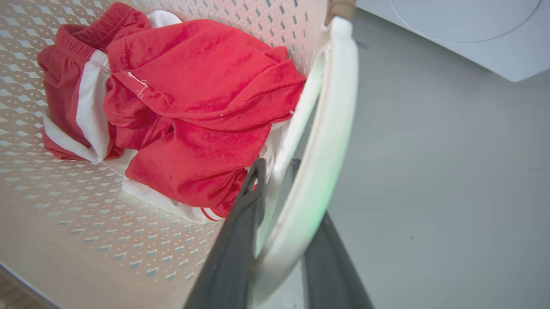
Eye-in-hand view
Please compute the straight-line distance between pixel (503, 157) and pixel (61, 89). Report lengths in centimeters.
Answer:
roughly 49.3 centimeters
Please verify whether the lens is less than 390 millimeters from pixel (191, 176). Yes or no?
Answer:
yes
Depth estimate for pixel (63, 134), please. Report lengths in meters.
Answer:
roughly 0.202 meters
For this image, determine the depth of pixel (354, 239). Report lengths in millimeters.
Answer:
roughly 263 millimeters
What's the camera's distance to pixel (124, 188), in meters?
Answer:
roughly 0.208 meters
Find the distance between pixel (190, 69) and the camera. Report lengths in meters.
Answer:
roughly 0.187 meters
